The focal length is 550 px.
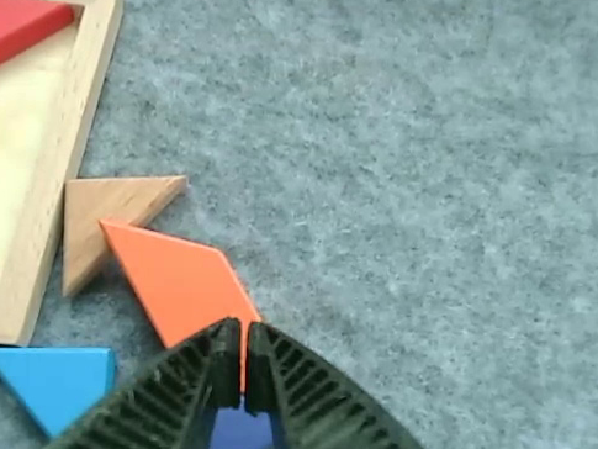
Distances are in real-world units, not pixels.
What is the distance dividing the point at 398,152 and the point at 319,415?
109mm

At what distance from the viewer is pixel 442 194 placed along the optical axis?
0.590ft

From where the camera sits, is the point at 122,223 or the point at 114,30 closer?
the point at 122,223

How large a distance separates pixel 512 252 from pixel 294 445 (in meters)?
0.11

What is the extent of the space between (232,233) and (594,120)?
0.427 ft

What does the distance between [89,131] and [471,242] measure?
4.90 inches

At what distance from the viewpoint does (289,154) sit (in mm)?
180

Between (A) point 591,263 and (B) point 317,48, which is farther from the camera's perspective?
(B) point 317,48

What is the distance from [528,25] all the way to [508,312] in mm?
110

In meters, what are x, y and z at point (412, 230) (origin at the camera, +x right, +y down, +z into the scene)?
(0.035, 0.002, 0.174)

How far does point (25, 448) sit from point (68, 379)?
2.2 cm

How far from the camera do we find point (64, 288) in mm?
151

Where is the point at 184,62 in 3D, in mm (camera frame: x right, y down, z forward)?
(-39, -56, 191)

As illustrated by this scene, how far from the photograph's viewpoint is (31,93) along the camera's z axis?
178mm

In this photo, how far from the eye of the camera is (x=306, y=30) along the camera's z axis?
200mm

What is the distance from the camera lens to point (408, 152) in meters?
0.18

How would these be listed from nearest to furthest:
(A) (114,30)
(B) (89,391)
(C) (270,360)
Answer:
(C) (270,360) → (B) (89,391) → (A) (114,30)

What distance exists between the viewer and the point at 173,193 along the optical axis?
164 millimetres

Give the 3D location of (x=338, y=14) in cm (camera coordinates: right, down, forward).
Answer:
(1.4, -7.6, 20.4)

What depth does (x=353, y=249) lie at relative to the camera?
0.558ft

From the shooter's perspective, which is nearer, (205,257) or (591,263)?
(205,257)

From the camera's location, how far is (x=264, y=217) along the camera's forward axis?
0.17 m

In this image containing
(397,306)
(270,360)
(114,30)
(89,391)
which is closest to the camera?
(270,360)
